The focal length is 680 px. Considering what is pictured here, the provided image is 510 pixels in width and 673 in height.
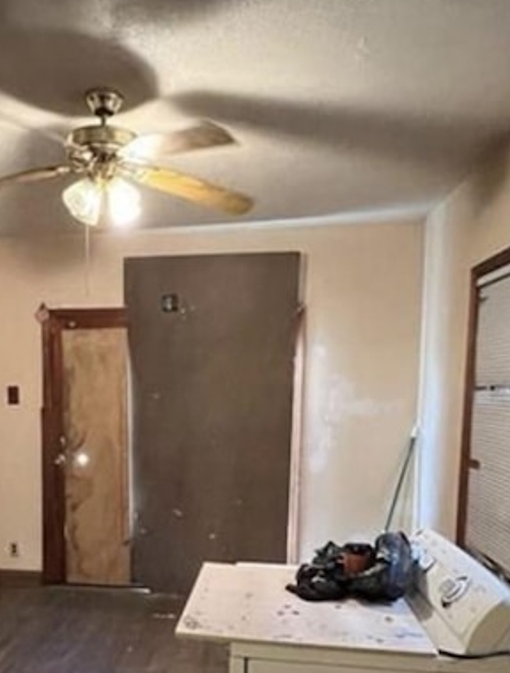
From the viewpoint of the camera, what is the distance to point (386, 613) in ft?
5.57

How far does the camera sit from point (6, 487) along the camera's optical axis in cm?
450

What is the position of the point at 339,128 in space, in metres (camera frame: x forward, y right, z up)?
(2.90, 0.30, 0.78)

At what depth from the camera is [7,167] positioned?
10.0 ft

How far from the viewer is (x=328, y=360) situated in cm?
457

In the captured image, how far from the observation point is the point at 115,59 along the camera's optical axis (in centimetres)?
216

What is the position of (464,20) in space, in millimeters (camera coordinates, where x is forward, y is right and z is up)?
(2132, 542, 834)

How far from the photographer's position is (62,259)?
462cm

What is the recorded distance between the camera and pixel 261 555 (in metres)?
4.40

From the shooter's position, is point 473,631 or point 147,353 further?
point 147,353

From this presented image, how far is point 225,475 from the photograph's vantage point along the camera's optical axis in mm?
4431

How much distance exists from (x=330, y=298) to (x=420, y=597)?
2943mm

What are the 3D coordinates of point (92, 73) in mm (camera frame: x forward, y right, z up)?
(2235, -523, 809)

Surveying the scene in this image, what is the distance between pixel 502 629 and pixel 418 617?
0.89 ft

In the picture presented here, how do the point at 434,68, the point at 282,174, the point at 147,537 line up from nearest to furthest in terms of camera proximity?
the point at 434,68 < the point at 282,174 < the point at 147,537

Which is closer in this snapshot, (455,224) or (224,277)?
(455,224)

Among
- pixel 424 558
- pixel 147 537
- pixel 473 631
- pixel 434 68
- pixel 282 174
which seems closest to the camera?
pixel 473 631

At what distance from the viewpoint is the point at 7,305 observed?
458 centimetres

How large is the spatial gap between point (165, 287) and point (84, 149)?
212 centimetres

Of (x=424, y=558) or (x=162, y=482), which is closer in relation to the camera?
(x=424, y=558)

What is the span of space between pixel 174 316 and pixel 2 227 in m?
1.23

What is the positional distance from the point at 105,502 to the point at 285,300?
1.80 meters

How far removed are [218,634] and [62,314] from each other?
344cm
